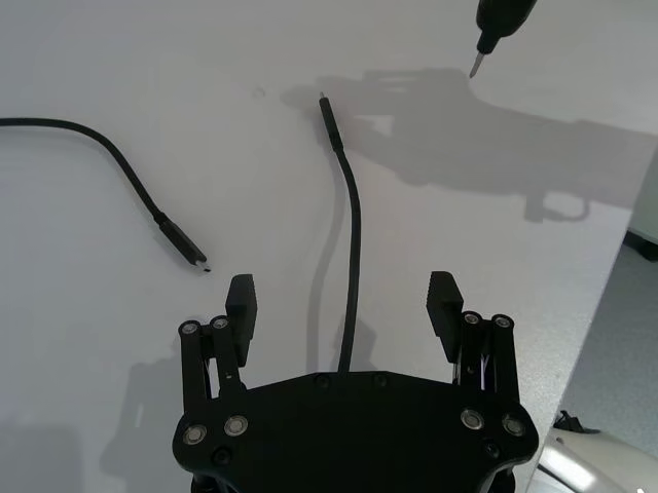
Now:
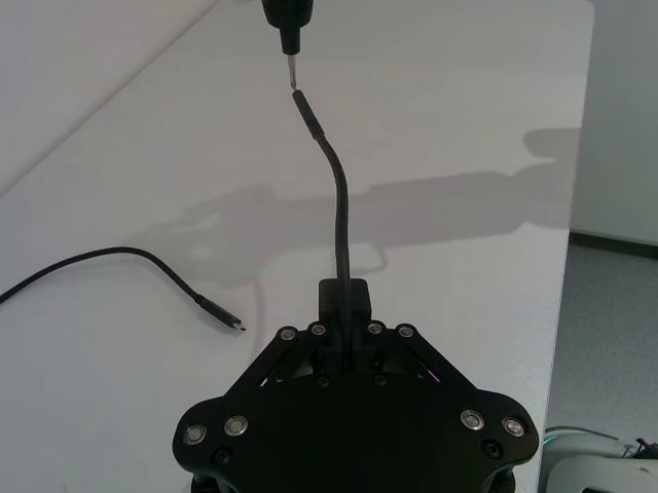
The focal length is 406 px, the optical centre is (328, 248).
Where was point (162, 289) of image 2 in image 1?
[117, 191]
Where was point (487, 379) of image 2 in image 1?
hidden
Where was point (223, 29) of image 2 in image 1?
out of view
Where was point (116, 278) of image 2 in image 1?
[60, 163]
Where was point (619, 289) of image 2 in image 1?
hidden
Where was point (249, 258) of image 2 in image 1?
[232, 178]
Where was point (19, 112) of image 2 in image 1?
out of view
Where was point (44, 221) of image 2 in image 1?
out of view
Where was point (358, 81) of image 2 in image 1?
out of view
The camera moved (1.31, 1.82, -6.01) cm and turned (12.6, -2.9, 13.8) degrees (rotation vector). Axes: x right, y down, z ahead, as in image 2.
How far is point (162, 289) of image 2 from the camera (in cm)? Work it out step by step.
In image 1: (117, 191)
Lens distortion: small
With the camera's turn undone = (117, 191) rotated by (-12.6, 2.9, -13.8) degrees = (144, 329)
Shift in y = 329 - 289 = 40 px
Pixels from centre = 329 - 248 = 81 px
Depth = (focal length * move down - pixels from centre * move ahead) / shift = (406 * 1.82 - 81 * (-6.01)) / 40 = (738.92 - (-486.81)) / 40 = 1225.73 / 40 = 30.6 cm
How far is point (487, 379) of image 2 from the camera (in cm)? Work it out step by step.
In image 1: hidden, so can't triangulate
Depth by eye ~ 24.1 cm
